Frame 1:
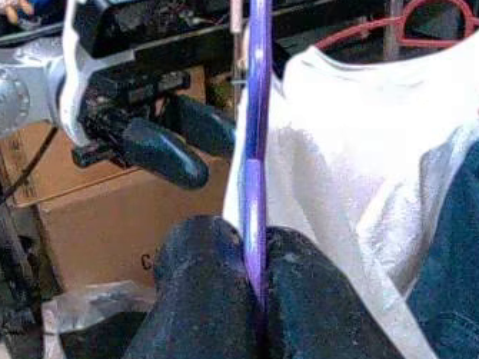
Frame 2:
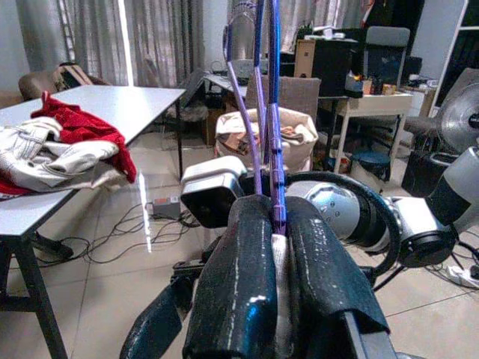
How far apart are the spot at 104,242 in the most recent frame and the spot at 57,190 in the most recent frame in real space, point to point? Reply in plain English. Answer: Close to 34.7 inches.
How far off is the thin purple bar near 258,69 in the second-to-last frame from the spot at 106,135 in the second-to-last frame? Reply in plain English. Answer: Just about 10.5 inches.
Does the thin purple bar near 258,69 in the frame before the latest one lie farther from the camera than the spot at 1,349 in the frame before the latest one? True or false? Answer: false
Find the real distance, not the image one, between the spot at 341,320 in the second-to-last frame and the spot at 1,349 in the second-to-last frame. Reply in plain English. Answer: I get 54.4 inches.
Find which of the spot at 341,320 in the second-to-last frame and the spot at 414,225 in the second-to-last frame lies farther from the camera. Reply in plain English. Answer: Probably the spot at 414,225 in the second-to-last frame.
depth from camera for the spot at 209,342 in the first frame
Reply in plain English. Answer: 2.5 inches or so.
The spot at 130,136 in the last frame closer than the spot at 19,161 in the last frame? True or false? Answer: false
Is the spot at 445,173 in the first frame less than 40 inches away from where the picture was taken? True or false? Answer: true
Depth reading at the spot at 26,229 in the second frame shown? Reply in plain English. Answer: Maybe 21.3 inches.
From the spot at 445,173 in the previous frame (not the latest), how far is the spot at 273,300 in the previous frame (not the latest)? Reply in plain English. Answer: It comes to 20.0 inches.
